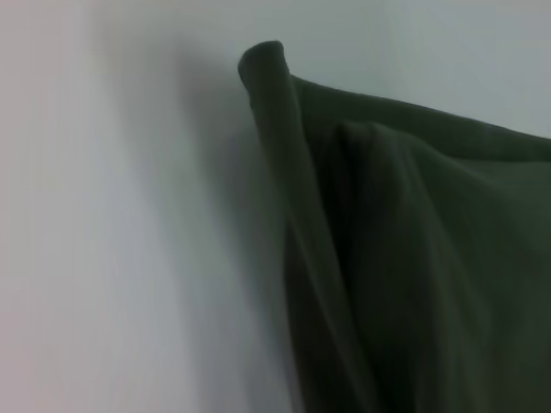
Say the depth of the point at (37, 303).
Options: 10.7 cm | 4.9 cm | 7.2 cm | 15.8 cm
15.8 cm
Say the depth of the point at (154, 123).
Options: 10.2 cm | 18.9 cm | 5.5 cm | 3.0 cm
18.9 cm
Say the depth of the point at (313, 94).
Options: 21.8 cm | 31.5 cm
21.8 cm
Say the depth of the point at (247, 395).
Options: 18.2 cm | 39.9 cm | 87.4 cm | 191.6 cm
18.2 cm
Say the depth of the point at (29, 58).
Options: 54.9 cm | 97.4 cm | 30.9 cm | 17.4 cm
17.4 cm
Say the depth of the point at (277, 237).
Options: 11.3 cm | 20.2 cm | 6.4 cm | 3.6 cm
20.2 cm
